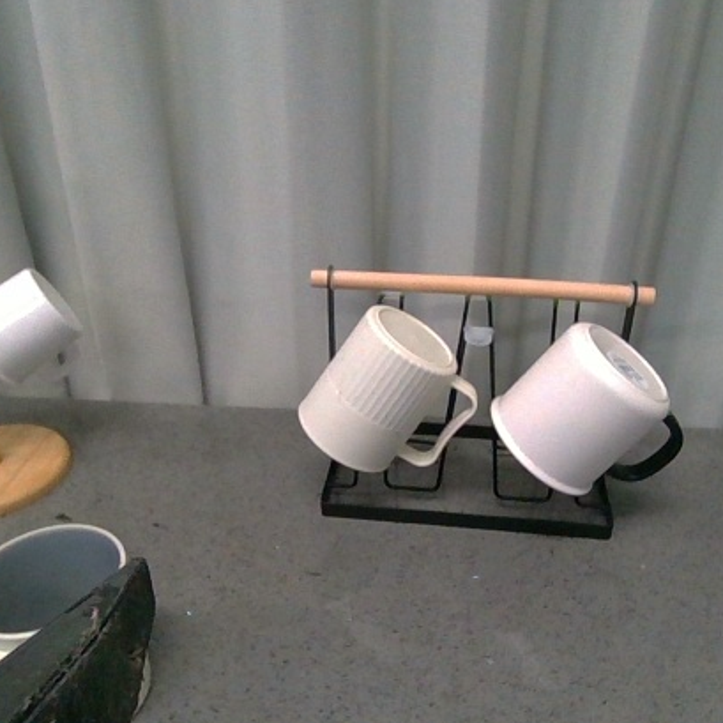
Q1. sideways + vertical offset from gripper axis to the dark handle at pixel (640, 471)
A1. right: 185 millimetres; down: 218 millimetres

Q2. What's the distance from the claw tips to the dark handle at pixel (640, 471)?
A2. 449 millimetres

